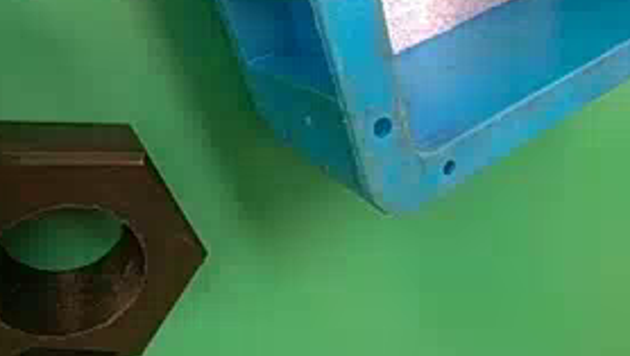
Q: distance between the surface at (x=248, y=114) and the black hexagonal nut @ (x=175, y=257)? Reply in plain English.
distance from the surface at (x=248, y=114) to the black hexagonal nut @ (x=175, y=257) is roughly 8.0 centimetres
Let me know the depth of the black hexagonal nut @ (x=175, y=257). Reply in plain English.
Relative to the camera, the black hexagonal nut @ (x=175, y=257) sits at a depth of 19.8 centimetres.
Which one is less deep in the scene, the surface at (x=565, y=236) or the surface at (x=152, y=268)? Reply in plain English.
Looking at the surface at (x=565, y=236) and the surface at (x=152, y=268), what sits nearer the lens is the surface at (x=152, y=268).
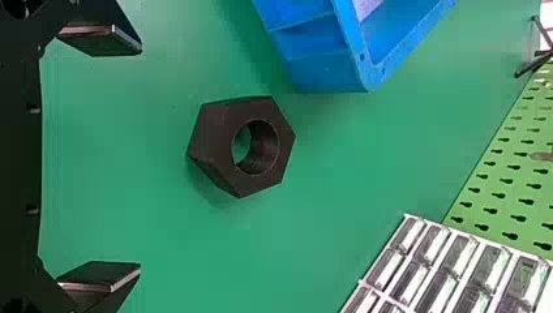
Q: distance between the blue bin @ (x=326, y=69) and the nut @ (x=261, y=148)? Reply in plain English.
distance from the blue bin @ (x=326, y=69) to the nut @ (x=261, y=148) is roughly 10.1 centimetres
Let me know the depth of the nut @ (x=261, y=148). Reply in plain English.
Relative to the camera, the nut @ (x=261, y=148) sits at a depth of 29.6 centimetres.
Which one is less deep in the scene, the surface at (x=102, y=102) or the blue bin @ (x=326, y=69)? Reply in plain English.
Looking at the surface at (x=102, y=102) and the blue bin @ (x=326, y=69), what sits nearer the lens is the surface at (x=102, y=102).
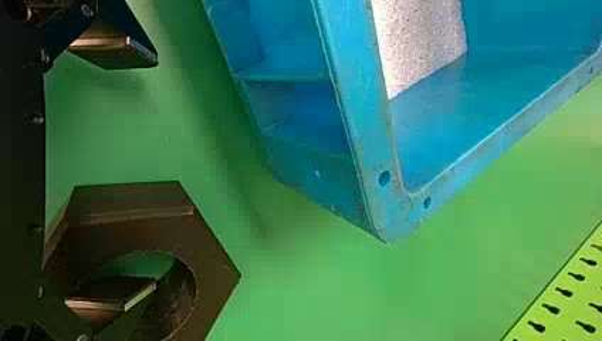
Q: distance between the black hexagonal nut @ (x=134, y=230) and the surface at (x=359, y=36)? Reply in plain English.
distance from the black hexagonal nut @ (x=134, y=230) to the surface at (x=359, y=36) is roughly 11.8 centimetres
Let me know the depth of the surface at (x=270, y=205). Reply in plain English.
Relative to the camera, the surface at (x=270, y=205) sits at a depth of 22.1 centimetres.
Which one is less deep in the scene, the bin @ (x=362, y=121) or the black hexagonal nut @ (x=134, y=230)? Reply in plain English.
Looking at the bin @ (x=362, y=121) and the black hexagonal nut @ (x=134, y=230), what sits nearer the lens is the bin.
